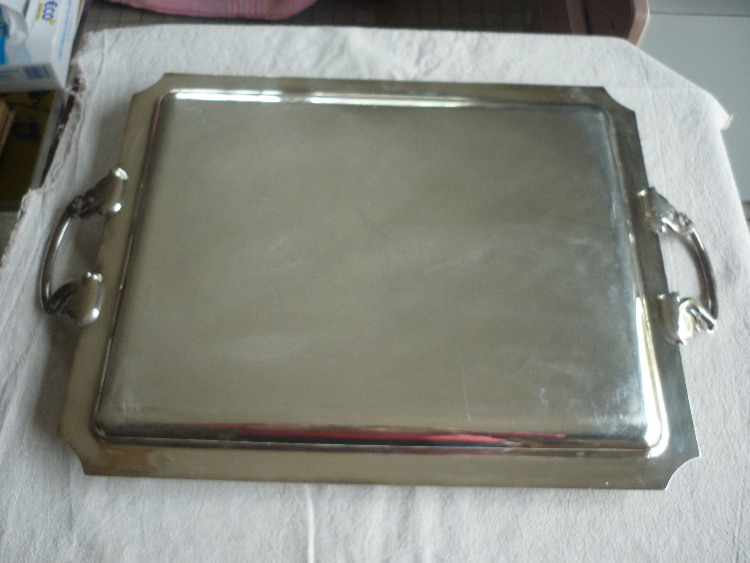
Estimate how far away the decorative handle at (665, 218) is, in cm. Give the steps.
Edge pixels: (653, 188), (683, 344)
Real size: about 13.5 cm
Size in pixels = sqrt((683 - 653)^2 + (344 - 188)^2) = 159 px
Focal length: about 710 px
Distance = focal length * real size / size in pixels = 710 * 13.5 / 159 = 60.3 cm
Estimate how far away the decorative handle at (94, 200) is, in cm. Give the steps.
Edge pixels: (115, 169), (82, 326)
Real size: about 13.5 cm
Size in pixels = sqrt((115 - 82)^2 + (326 - 169)^2) = 160 px
Distance = focal length * real size / size in pixels = 710 * 13.5 / 160 = 59.9 cm
